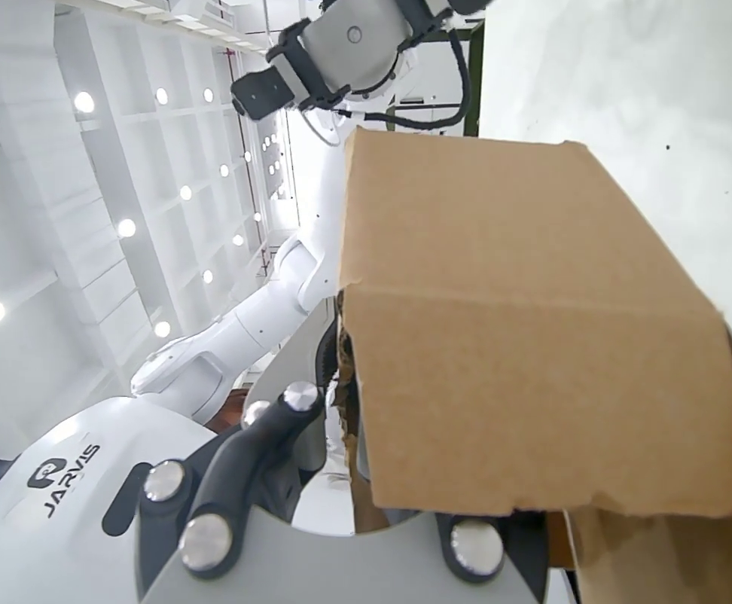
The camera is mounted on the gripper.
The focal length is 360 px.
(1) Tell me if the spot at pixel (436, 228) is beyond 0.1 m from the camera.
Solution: no
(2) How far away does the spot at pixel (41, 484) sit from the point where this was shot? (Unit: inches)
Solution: The spot at pixel (41, 484) sits about 11.8 in away.
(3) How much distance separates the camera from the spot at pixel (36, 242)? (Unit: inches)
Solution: About 150.5 in from the camera.
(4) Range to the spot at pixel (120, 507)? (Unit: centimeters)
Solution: The camera is 30.9 cm from the spot at pixel (120, 507).
